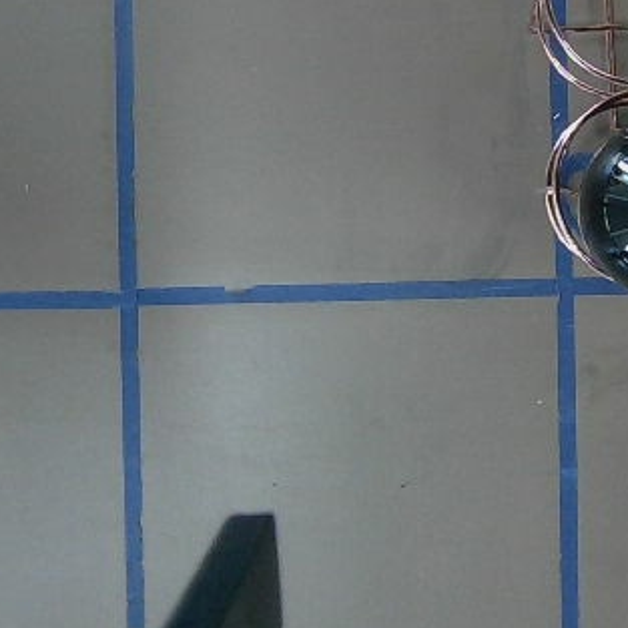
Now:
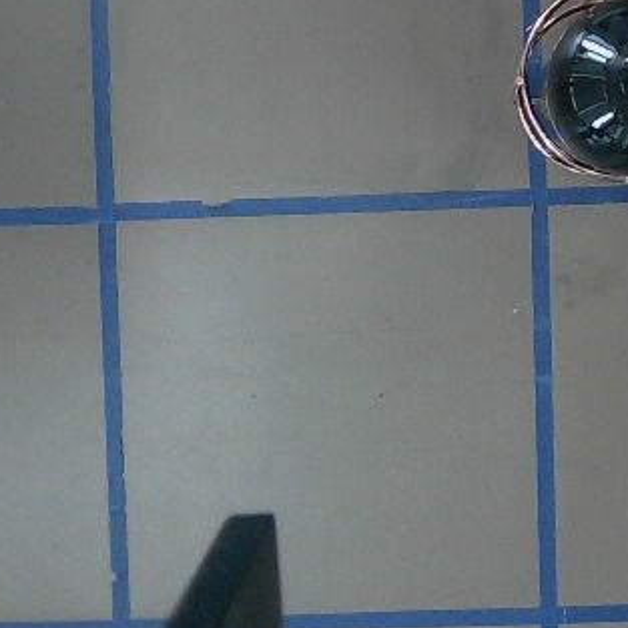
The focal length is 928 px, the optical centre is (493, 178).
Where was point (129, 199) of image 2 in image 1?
[152, 284]
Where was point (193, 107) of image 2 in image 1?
[218, 192]
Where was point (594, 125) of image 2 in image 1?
[626, 248]
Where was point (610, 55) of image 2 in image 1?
out of view
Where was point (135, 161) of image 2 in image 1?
[159, 246]
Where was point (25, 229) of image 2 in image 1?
[47, 313]
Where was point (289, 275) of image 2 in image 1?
[312, 363]
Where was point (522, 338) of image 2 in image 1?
[547, 430]
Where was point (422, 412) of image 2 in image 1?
[444, 504]
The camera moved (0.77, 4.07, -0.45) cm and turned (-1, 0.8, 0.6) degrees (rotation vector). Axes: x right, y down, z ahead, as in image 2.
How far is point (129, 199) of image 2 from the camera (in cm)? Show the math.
In image 1: (152, 284)
Lens distortion: small
Corrected for the turn = (152, 284) rotated by (1, -0.8, -0.6) degrees = (139, 272)
Parallax in y = 272 - 199 = 73 px
Pixels from centre = 272 - 178 = 94 px
Depth = (focal length · move down - pixels from centre · move ahead) / parallax = (928 · 4.07 - 94 · (-0.45)) / 73 = (3776.96 - (-42.3)) / 73 = 3819.26 / 73 = 52.3 cm
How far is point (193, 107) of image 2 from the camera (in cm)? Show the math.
In image 1: (218, 192)
Lens distortion: small
Corrected for the turn = (218, 192) rotated by (1, -0.8, -0.6) degrees = (204, 179)
Parallax in y = 179 - 107 = 72 px
Pixels from centre = 179 - 178 = 1 px
Depth = (focal length · move down - pixels from centre · move ahead) / parallax = (928 · 4.07 - 1 · (-0.45)) / 72 = (3776.96 - (-0.45)) / 72 = 3777.41 / 72 = 52.5 cm
